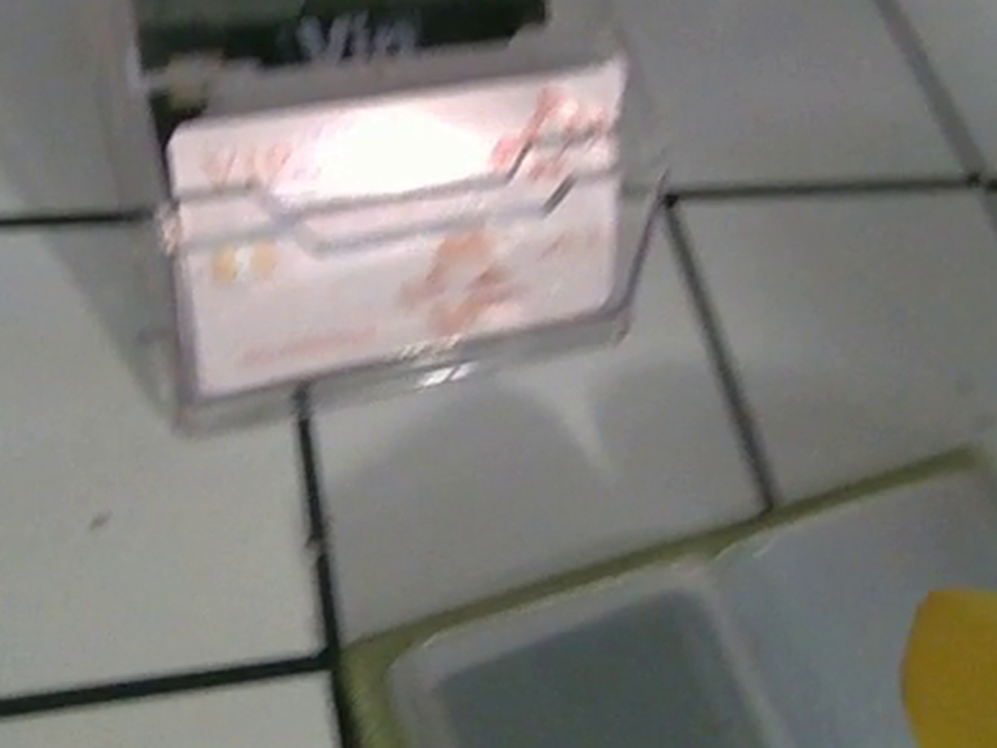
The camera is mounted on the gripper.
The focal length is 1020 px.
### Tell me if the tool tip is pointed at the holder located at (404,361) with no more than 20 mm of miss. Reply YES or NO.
NO

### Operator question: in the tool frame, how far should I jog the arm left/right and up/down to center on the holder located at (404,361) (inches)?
0.1 in right and 1.8 in down

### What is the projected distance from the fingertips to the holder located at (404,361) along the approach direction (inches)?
About 4.8 in

